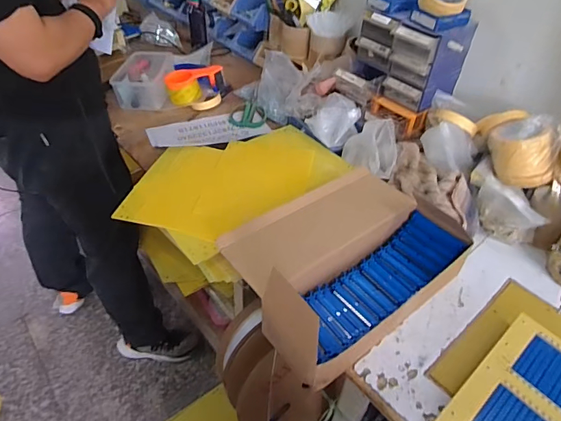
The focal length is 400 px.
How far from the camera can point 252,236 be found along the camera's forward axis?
65.6 cm

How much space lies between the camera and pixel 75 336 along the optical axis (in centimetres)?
154.6

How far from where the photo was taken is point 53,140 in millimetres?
946

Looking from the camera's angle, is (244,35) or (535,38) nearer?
(535,38)

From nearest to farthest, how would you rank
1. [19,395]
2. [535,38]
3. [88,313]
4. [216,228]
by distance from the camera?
1. [216,228]
2. [535,38]
3. [19,395]
4. [88,313]

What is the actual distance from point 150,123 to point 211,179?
0.389m

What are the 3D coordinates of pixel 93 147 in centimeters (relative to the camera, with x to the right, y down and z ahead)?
(-45.7, -15.4, 98.8)

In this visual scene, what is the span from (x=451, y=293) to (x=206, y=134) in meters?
0.710

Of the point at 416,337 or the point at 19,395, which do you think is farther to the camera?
the point at 19,395

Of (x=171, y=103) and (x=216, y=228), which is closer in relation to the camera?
(x=216, y=228)

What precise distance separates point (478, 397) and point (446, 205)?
0.371m

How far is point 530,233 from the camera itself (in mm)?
808

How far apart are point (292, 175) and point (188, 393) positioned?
0.988 metres

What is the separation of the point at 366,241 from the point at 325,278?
109 millimetres

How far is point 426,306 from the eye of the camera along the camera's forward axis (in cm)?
69.6

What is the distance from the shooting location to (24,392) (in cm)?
140.0

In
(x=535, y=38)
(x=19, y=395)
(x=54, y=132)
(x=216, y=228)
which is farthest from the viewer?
(x=19, y=395)

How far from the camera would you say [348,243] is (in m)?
0.688

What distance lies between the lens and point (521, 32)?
0.871m

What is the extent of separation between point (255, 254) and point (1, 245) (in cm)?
178.2

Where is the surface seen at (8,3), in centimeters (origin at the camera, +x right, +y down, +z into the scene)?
(-51.1, -39.1, 75.9)

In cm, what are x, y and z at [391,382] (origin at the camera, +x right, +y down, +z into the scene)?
(16.6, 25.7, 59.0)

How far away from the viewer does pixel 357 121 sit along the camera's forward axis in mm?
934
